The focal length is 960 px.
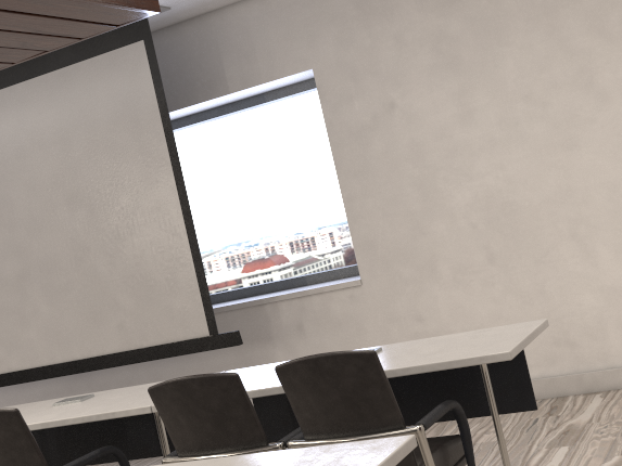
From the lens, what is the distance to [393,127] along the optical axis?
6.09 m

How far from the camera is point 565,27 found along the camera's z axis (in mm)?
5545

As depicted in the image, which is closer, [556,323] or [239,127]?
[556,323]

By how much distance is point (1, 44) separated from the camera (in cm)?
442

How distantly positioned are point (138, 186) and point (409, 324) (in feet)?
6.42

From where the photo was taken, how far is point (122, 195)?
248 inches

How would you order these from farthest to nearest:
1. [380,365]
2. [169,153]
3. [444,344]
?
[169,153] > [444,344] > [380,365]

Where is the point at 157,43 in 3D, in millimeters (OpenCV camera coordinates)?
(-1085, -1344, 6811)

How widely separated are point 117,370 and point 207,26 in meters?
2.63

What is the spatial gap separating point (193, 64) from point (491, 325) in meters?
2.71

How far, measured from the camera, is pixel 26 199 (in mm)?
6668

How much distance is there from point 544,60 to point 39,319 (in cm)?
379

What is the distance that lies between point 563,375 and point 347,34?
2526 millimetres

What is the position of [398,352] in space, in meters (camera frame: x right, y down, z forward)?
(0.34, 0.47, 3.78)

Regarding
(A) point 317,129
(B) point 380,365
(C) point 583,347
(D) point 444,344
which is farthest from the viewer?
(A) point 317,129

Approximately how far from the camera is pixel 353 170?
6.25 meters

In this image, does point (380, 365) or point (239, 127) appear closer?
point (380, 365)

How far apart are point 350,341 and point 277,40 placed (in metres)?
2.06

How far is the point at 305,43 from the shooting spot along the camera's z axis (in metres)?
6.30

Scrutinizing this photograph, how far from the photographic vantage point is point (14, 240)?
6.75 meters

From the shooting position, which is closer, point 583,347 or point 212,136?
point 583,347

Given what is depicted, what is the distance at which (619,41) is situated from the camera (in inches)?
213

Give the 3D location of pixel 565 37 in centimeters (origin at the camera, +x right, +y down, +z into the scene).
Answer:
(149, -115, 555)
